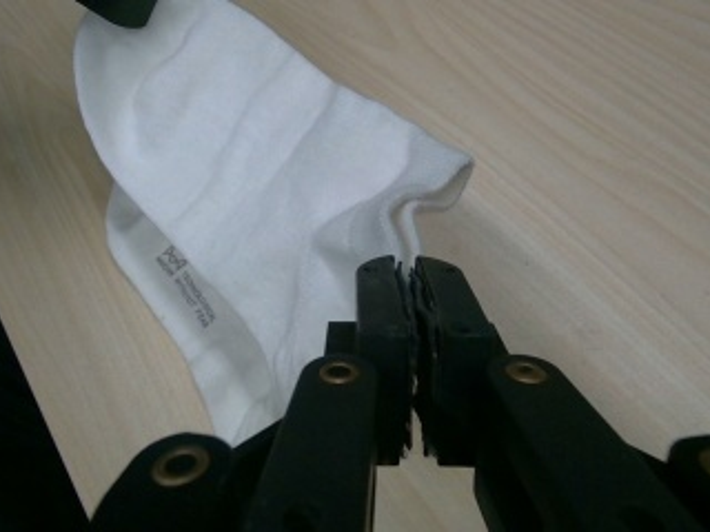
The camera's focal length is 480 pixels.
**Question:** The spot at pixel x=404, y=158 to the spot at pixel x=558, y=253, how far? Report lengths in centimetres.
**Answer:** Best guess: 10.5 centimetres.

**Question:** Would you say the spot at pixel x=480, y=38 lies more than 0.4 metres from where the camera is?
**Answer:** No.

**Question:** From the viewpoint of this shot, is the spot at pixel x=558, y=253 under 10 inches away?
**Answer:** Yes.

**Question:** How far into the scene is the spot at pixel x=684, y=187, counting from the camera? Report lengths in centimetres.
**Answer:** It's about 20.1 centimetres away.

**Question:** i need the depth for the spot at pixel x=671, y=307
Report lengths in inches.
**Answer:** It's roughly 7.2 inches from the lens.

